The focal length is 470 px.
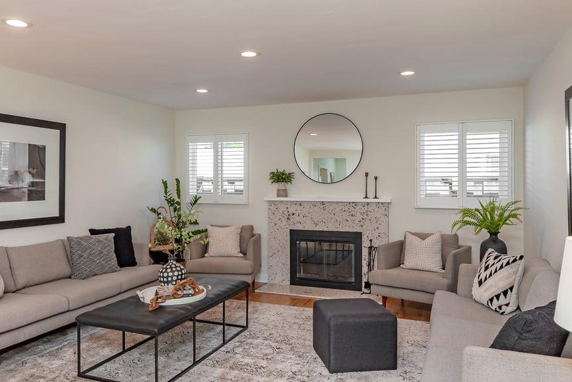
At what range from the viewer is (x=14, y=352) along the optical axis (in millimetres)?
3722

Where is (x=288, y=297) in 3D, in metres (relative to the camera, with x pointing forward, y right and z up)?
(5.85, 0.03, -1.35)

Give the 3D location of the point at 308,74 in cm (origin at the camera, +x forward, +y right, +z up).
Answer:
(484, 22, 118)

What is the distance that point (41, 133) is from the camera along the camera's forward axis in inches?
186

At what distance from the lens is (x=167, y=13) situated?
121 inches

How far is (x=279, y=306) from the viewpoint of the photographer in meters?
5.40

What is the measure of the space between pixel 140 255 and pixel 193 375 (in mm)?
2511

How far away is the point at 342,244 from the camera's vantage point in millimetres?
6303

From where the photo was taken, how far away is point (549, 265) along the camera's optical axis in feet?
11.3

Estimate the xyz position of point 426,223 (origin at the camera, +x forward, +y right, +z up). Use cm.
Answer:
(596, 175, -41)

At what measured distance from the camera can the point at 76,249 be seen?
4664 millimetres

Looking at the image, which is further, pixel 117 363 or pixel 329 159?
pixel 329 159

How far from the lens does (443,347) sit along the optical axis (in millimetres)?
2808

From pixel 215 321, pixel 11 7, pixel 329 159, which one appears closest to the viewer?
pixel 11 7

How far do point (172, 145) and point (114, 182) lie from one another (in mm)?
1493

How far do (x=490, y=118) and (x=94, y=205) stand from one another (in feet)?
15.9

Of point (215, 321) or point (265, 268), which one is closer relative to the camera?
point (215, 321)

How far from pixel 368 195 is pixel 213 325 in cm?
277

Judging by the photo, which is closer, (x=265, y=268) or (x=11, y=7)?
(x=11, y=7)

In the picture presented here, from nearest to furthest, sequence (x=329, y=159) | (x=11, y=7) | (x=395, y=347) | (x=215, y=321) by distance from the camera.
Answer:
(x=11, y=7) < (x=395, y=347) < (x=215, y=321) < (x=329, y=159)

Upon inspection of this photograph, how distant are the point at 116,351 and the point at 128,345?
0.17m

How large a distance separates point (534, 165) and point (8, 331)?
4.98m

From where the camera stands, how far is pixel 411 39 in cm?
373
